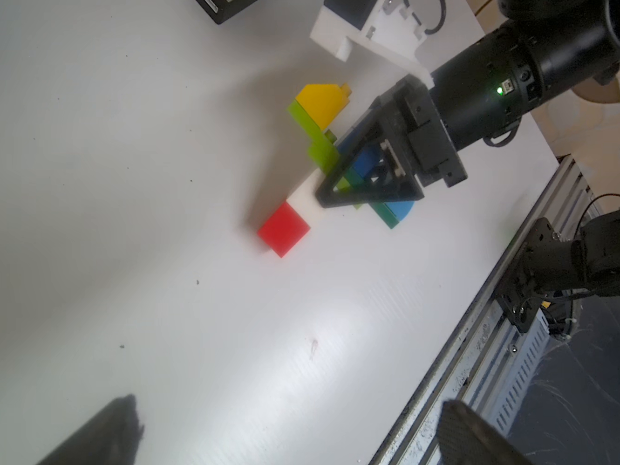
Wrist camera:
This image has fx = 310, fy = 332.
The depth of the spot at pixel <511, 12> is 20.0 cm.
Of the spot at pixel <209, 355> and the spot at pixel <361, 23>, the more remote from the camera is the spot at pixel <209, 355>.
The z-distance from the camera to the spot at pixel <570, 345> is 50.5 cm.
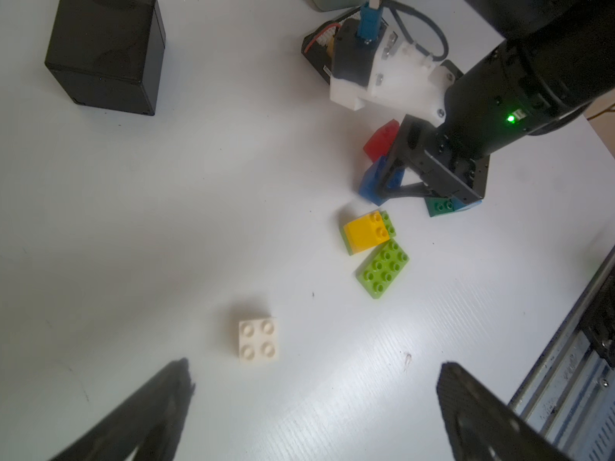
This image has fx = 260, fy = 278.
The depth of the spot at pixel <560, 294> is 36.1 cm.
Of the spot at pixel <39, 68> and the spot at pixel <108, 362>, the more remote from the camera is the spot at pixel <39, 68>.
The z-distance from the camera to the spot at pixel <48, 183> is 22.9 cm.
